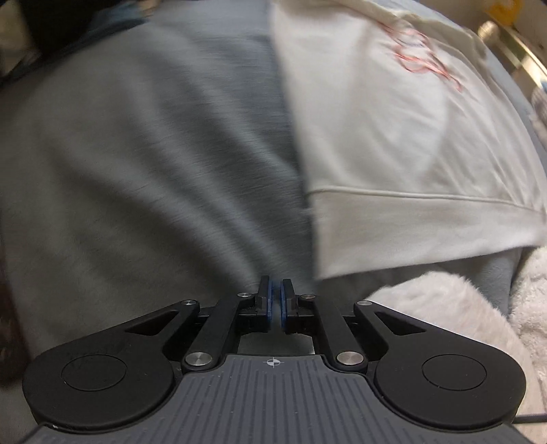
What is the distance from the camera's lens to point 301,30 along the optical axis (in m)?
0.27

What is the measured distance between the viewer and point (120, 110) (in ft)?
0.62

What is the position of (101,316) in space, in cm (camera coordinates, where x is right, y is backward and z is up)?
(-11.3, -13.3, -5.8)

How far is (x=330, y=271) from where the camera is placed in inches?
6.46

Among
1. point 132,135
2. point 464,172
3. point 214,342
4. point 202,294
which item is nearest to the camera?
point 214,342

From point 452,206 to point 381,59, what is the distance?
228 mm

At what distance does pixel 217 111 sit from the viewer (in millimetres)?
199

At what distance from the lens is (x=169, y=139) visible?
0.18 meters

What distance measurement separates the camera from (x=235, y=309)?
0.09 m

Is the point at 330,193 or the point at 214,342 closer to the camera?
the point at 214,342

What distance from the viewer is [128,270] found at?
0.480ft

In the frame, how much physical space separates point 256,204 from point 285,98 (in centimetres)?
11.4

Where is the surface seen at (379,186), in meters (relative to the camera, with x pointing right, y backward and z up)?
(0.086, -0.194, 0.033)

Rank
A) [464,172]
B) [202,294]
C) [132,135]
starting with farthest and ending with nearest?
[464,172] > [132,135] > [202,294]

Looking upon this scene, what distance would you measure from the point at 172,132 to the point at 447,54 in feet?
1.73

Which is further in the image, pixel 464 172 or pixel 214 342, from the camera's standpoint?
pixel 464 172

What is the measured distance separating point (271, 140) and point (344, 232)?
9.0 centimetres

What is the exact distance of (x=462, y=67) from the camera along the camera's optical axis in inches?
13.27

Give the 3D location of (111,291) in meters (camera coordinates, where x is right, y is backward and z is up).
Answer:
(-0.106, -0.140, -0.042)

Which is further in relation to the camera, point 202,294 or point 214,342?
point 202,294

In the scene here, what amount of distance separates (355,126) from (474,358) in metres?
0.21

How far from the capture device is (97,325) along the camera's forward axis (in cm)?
13.1
